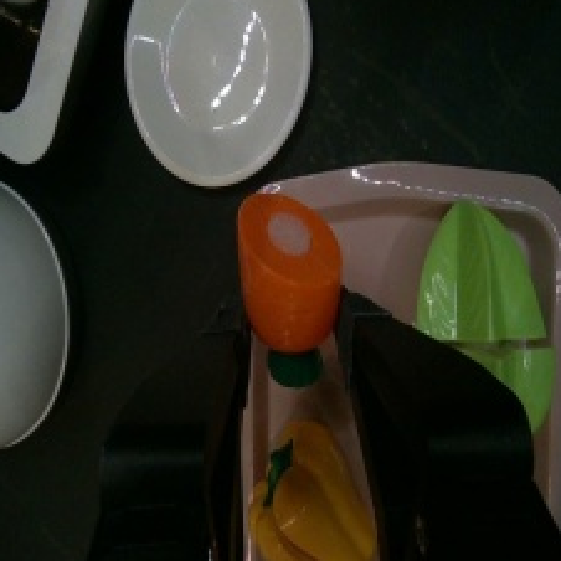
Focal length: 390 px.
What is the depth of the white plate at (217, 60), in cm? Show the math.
Physical size ≈ 9.6 cm
Edges: (125, 68), (309, 68)
Size in the image = 309 - 125 = 184 px
Depth = focal length · physical size / size in the image = 390 · 9.6 / 184 = 20.3 cm
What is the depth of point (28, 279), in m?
0.19
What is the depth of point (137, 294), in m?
0.22
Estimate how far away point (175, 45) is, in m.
0.20
